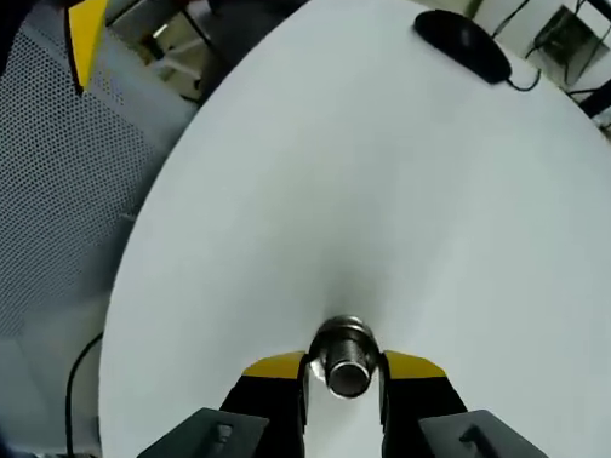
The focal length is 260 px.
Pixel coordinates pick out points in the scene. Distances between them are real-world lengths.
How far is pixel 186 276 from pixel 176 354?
0.063 m

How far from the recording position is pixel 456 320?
0.147 m

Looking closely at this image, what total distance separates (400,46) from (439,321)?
0.245 metres

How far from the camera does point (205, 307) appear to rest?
0.167 metres

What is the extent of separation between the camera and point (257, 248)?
0.557 feet

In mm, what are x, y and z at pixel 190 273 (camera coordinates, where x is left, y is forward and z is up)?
(84, 172, -31)

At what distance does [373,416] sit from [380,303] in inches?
3.36

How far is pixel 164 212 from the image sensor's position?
0.183 meters

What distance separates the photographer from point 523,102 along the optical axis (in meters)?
0.169

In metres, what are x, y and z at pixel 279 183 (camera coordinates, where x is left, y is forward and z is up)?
(0.018, 0.176, 0.031)

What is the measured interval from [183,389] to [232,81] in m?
0.262

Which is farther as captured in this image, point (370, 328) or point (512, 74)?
point (512, 74)

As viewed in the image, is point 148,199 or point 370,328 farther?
point 148,199

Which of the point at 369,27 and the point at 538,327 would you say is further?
the point at 369,27

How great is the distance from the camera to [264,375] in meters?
0.082

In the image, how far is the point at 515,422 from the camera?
0.120 metres

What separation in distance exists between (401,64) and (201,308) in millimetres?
259

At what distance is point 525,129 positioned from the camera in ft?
0.538

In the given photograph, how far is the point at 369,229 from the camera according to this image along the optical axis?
0.164 meters

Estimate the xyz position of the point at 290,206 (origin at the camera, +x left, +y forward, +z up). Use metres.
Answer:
(0.010, 0.172, 0.015)

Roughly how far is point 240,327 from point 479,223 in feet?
0.608
